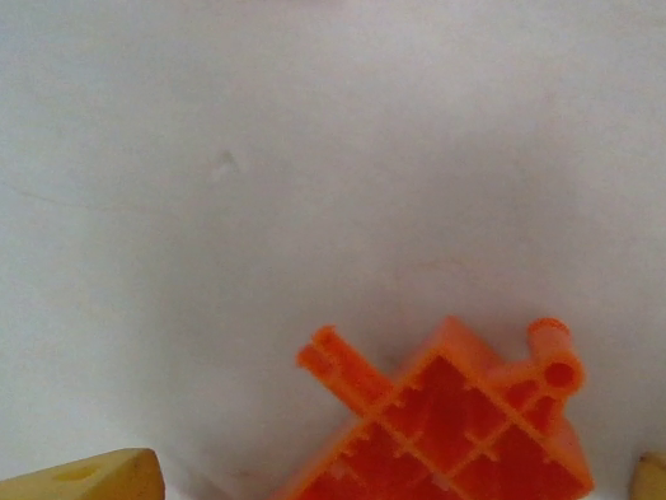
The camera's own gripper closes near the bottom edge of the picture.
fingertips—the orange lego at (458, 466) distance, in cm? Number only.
2.2
